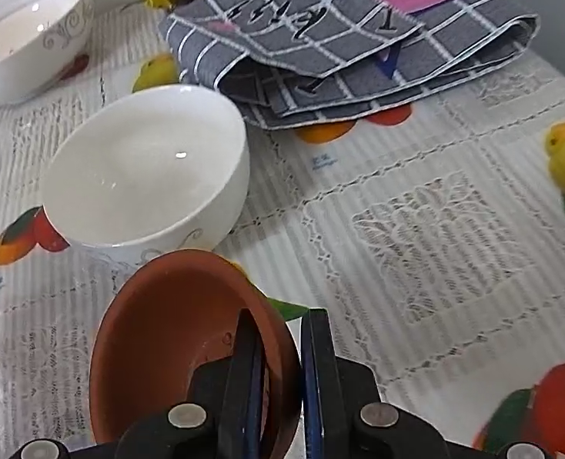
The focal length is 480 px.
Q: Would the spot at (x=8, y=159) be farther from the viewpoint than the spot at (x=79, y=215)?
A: yes
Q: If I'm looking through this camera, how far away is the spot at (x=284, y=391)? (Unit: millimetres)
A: 98
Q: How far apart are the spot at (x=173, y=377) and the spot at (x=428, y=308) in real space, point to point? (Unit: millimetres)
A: 142
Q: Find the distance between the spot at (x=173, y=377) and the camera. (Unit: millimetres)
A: 130
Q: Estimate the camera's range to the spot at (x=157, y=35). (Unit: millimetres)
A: 457
